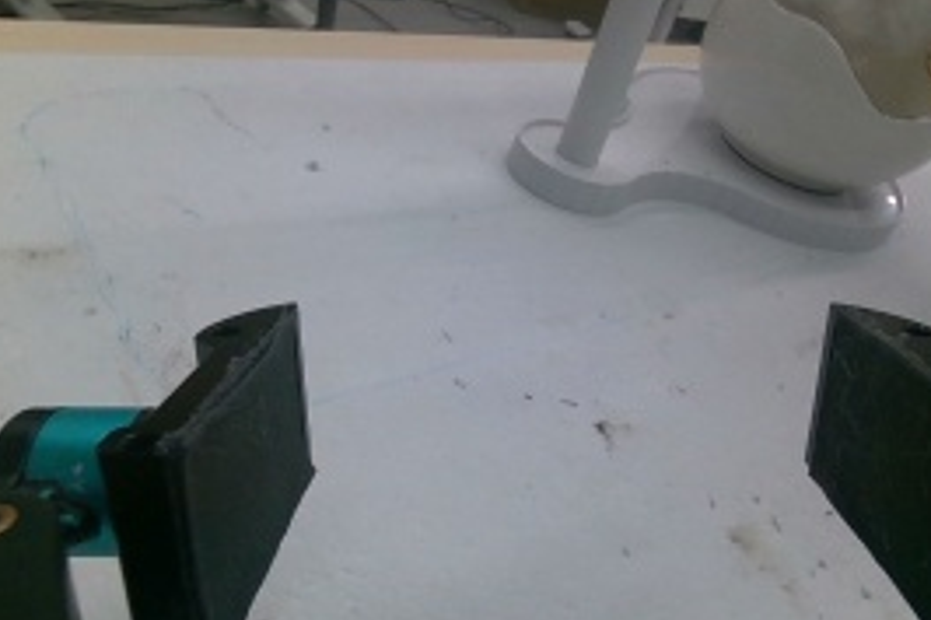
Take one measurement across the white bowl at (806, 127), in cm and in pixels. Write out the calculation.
Real span: about 11.7 cm
Opposite edges: (721, 5), (887, 181)
Span in pixels = sqrt((887 - 721)^2 + (181 - 5)^2) = 242 px
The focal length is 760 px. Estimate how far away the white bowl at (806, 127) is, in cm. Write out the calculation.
Depth = focal length * real span / span in pixels = 760 * 11.7 / 242 = 36.7 cm
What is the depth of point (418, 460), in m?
0.207
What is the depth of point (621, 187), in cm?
33.8
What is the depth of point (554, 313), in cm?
27.4
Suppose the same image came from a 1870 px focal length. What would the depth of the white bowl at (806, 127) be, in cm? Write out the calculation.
Depth = focal length * real span / span in pixels = 1870 * 11.7 / 242 = 90.4 cm
